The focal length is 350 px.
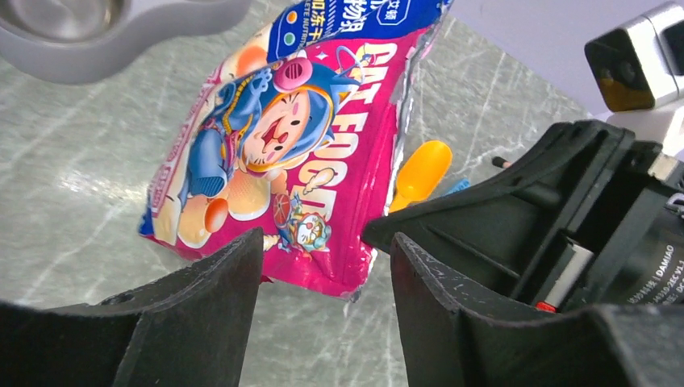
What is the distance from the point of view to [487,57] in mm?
730

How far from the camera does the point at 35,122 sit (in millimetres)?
365

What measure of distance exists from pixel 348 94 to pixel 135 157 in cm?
29.7

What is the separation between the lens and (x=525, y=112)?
0.77 metres

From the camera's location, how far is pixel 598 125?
148 mm

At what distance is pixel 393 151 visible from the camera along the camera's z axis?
0.20 meters

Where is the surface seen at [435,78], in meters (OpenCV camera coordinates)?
(0.178, -0.220, 0.651)

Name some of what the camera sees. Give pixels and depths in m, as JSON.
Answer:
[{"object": "glossy pink cartoon-printed pouch", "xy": [299, 162], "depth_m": 0.232}, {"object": "orange-yellow scoop", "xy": [421, 172], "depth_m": 0.544}]

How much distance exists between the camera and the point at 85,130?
0.38 metres

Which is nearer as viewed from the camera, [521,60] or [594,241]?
[594,241]

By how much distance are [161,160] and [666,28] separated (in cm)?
44.7

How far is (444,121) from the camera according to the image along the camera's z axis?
2.124 ft

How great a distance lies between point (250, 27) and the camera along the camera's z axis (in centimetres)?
49.0

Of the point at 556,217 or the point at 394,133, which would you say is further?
the point at 394,133

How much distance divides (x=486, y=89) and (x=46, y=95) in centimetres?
71.7

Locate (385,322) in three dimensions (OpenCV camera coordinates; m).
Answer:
(0.068, 0.195, 0.533)

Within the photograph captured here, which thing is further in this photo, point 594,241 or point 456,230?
point 456,230

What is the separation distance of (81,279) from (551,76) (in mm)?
968
